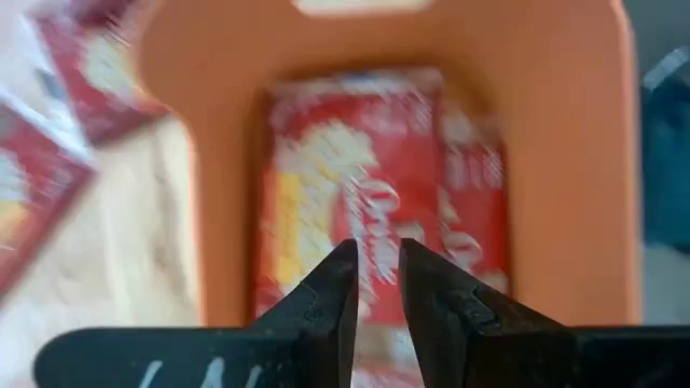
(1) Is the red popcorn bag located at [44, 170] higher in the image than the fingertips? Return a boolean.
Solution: True
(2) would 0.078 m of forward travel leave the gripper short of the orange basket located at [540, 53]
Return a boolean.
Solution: False
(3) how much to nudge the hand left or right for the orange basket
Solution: 0.067 m to the right
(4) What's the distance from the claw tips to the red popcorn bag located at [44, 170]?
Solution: 0.266 m
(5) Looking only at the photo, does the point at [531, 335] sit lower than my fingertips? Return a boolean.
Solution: True
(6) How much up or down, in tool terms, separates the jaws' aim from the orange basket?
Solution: 0.062 m up
